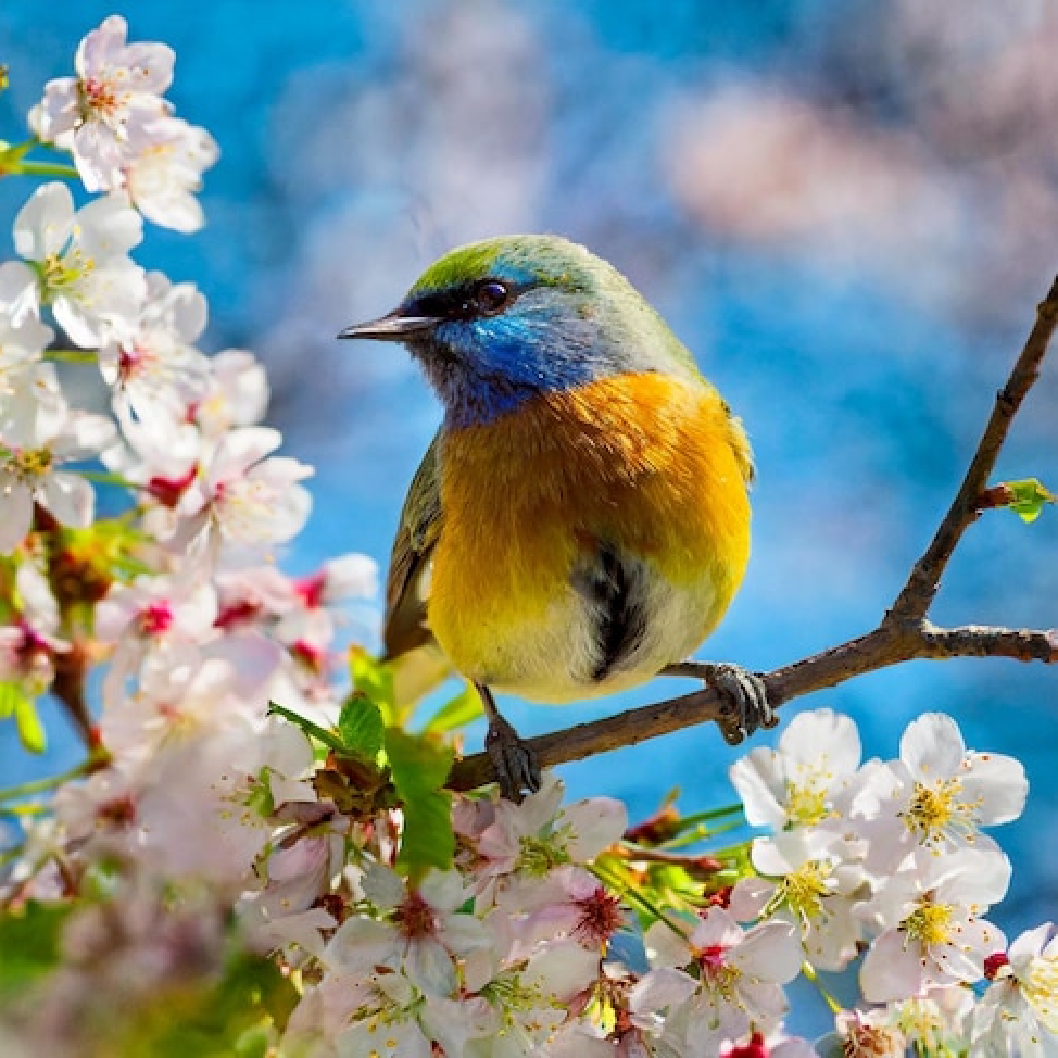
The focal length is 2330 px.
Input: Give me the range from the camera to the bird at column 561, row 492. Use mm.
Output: about 401 millimetres
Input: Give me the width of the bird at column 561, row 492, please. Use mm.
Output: about 62 millimetres
